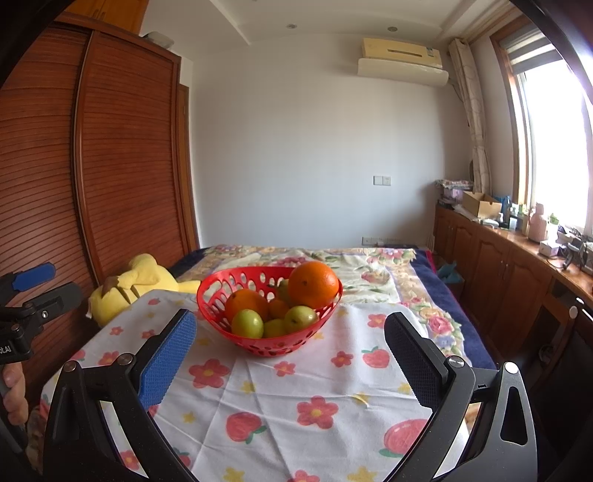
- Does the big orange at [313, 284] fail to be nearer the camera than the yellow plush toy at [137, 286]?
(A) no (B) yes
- (A)
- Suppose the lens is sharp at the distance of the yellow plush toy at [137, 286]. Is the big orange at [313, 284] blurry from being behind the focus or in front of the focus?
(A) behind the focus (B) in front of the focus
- (B)
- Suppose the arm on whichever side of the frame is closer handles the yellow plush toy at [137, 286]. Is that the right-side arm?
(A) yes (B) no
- (B)
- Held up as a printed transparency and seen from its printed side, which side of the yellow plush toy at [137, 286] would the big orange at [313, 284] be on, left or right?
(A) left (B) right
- (B)
